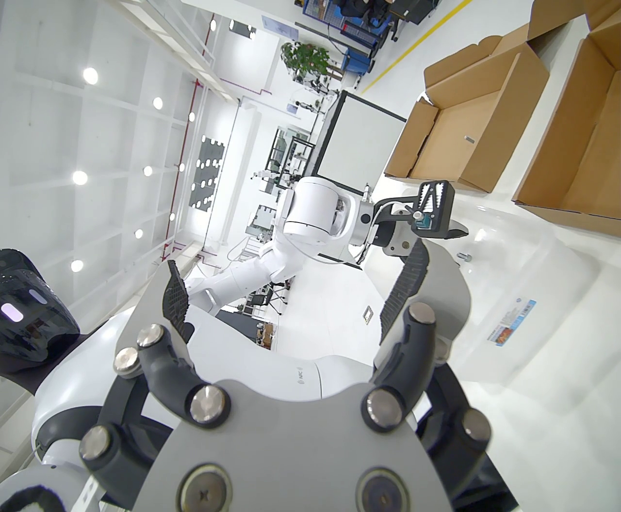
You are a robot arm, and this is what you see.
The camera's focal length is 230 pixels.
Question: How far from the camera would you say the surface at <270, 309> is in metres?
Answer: 4.58

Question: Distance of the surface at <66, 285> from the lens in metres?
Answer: 3.64

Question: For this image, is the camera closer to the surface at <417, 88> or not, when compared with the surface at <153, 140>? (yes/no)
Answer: Yes

